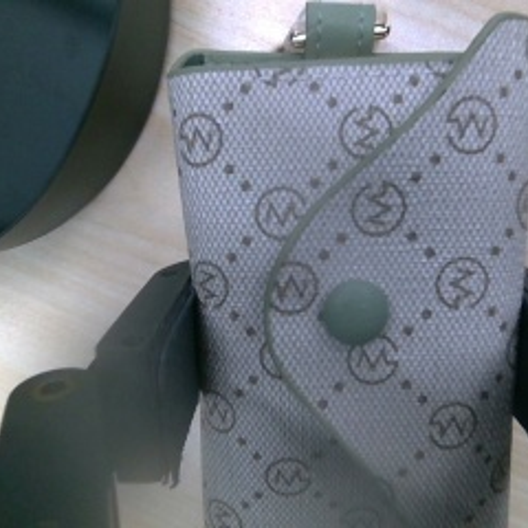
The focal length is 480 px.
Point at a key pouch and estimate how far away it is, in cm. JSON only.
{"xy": [357, 150], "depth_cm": 7.3}
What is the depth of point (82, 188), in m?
0.125
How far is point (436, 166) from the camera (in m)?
0.072
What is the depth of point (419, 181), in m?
0.072
